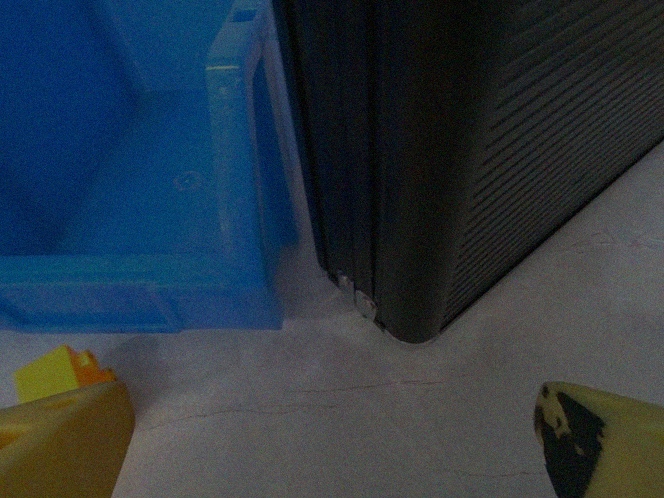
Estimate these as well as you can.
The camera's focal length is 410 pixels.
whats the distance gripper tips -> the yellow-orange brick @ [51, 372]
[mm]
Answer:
115 mm
